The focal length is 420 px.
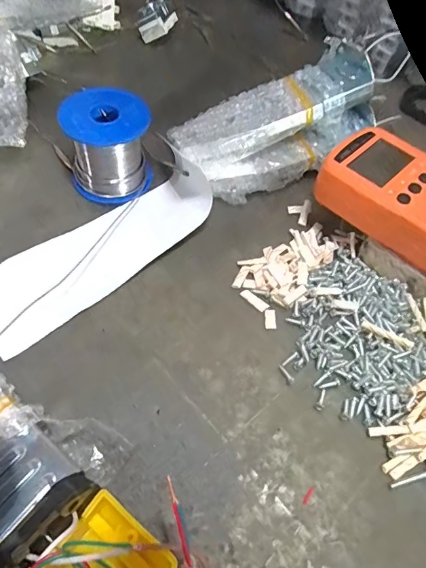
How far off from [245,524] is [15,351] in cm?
17.0

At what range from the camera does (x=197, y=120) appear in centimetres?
35.0

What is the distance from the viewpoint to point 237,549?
21.9cm

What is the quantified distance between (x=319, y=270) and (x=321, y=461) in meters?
0.129

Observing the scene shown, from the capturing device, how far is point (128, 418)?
0.816 ft

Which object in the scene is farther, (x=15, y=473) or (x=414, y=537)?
(x=414, y=537)

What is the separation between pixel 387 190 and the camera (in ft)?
0.895

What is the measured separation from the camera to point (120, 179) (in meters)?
0.324

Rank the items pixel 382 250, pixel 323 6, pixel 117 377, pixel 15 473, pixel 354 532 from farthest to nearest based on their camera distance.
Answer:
1. pixel 323 6
2. pixel 382 250
3. pixel 117 377
4. pixel 354 532
5. pixel 15 473

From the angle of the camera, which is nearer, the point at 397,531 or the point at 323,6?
the point at 397,531

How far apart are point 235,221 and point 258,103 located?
10.3 centimetres

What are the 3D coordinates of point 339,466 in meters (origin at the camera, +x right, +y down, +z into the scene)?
(0.073, 0.106, 0.244)

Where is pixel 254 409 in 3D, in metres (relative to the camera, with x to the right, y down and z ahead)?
(0.026, 0.077, 0.260)

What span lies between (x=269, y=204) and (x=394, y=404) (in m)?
0.177

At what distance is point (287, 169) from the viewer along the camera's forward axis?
0.347 m

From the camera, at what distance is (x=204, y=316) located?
291 millimetres

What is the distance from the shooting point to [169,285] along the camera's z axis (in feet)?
0.979

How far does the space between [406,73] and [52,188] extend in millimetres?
384

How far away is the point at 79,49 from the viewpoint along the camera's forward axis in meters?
0.444

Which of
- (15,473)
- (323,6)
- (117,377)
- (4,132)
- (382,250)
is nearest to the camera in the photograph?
(15,473)

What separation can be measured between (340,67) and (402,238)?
0.181 metres

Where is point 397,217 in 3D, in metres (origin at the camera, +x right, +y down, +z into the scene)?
(0.116, -0.042, 0.263)

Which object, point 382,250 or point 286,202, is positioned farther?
point 286,202
